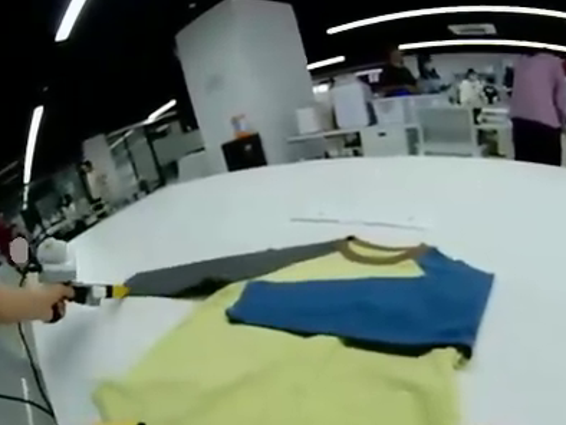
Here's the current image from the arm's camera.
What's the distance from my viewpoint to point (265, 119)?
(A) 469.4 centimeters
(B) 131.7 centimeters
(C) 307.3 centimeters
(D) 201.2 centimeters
C

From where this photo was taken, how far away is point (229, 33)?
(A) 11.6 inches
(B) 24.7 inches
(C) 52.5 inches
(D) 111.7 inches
D

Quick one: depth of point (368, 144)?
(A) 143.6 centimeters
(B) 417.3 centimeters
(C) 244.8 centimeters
C

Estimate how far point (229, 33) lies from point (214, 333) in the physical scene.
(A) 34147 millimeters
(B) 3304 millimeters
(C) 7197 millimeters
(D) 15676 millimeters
B

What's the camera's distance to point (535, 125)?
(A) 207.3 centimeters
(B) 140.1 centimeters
B

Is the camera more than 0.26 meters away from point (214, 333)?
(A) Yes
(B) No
A

